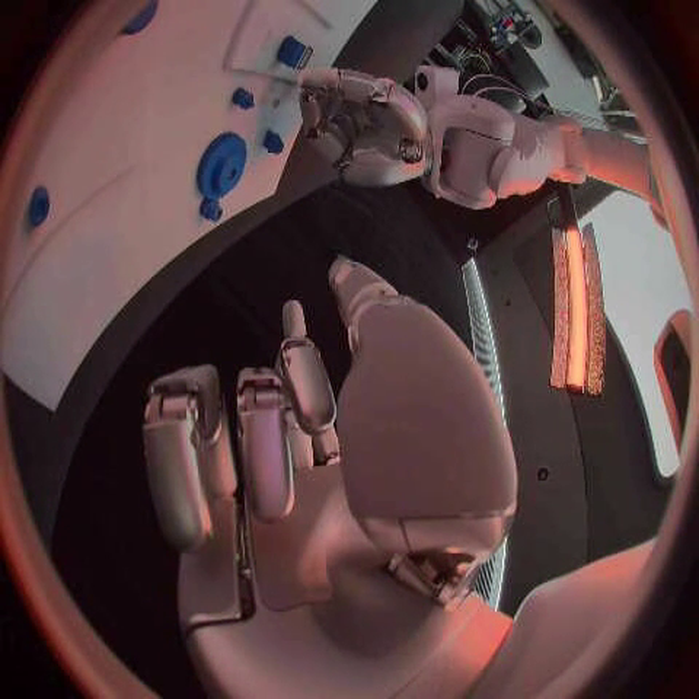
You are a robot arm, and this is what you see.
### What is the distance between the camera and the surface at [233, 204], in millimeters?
The surface at [233, 204] sits about 214 mm away.

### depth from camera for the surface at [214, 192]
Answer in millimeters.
149 mm.

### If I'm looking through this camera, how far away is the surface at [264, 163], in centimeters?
Close to 21.1 cm.

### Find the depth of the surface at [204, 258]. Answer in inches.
Its depth is about 9.3 in.

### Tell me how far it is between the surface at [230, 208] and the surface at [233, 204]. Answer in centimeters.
~0.6 cm

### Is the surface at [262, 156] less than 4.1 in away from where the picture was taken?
No

